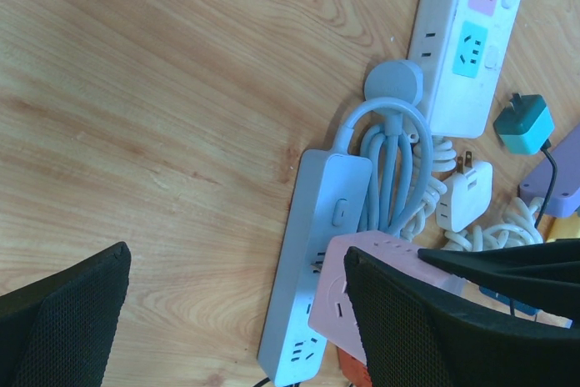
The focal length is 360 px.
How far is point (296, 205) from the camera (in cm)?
24.6
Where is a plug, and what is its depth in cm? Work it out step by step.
Location: (522, 124)
Opposite edges: (505, 109), (547, 139)
Span in pixels = sqrt((547 - 505)^2 + (139 - 109)^2) = 52 px
True span: about 5.0 cm
Distance = focal length * true span / span in pixels = 360 * 5.0 / 52 = 34.6 cm
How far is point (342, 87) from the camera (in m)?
0.246
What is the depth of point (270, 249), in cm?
25.6
